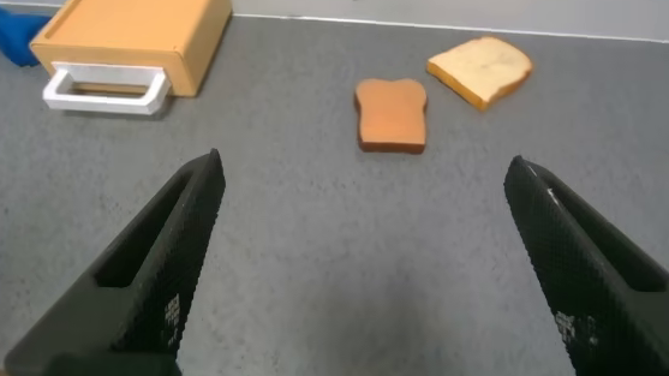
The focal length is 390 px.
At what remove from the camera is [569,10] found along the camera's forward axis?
1.996 ft

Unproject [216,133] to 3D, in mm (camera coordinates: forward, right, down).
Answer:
(504, -152, -70)

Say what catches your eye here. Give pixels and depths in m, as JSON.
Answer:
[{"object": "drawer", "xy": [133, 25], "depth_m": 0.513}]

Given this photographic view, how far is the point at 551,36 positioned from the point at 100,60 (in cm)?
67.7

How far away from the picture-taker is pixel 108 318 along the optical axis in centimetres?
6.8

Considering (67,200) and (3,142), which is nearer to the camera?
(67,200)

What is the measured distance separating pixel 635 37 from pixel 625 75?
0.11 metres

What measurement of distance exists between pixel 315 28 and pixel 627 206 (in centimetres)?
50.4

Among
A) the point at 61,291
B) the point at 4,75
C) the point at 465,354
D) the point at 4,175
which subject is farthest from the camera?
the point at 4,75

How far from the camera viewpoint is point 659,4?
23.27 inches

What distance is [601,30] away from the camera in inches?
24.83

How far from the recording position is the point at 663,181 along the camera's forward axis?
1.543ft

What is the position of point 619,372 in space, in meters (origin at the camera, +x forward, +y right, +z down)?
(0.073, 0.054, 0.035)

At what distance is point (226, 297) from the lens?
383mm

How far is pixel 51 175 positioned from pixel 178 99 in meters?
0.18

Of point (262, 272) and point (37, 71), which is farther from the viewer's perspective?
point (37, 71)

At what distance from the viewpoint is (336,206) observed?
1.456 ft

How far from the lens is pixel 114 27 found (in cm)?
51.0
